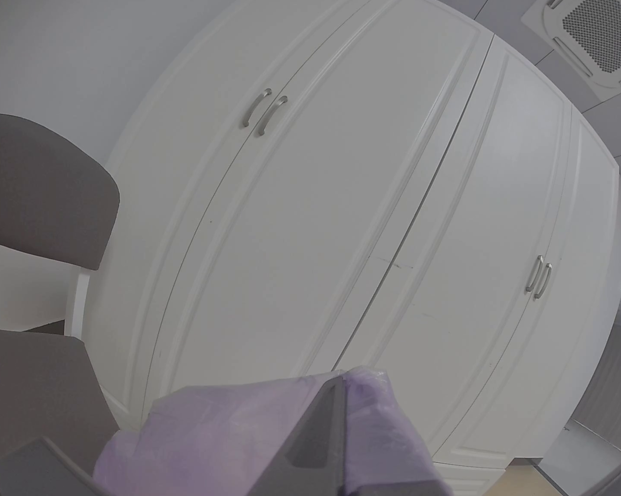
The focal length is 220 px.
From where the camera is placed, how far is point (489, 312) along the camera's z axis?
0.410 m

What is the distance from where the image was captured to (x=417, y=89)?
0.442 m

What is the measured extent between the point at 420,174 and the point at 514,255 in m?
0.315

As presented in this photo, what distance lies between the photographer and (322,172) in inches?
17.72

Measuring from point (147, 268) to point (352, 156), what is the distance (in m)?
0.530

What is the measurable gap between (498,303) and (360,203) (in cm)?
41.1

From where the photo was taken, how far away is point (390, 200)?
17.21 inches

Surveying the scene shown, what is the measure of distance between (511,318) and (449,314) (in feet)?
0.649

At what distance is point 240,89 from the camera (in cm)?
47.4

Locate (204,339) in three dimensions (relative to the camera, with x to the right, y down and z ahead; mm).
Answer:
(-243, 198, 458)

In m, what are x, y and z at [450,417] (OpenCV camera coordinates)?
(0.349, 0.440, 0.404)

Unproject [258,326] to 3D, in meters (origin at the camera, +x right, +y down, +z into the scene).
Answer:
(-0.111, 0.162, 0.449)

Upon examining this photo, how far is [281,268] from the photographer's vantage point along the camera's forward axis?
17.68 inches

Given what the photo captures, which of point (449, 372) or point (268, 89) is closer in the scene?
point (449, 372)

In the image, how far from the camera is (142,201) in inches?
19.01

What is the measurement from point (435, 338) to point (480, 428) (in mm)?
369

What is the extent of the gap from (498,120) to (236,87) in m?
0.671

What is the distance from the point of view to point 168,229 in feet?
1.552

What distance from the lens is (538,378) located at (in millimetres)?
382
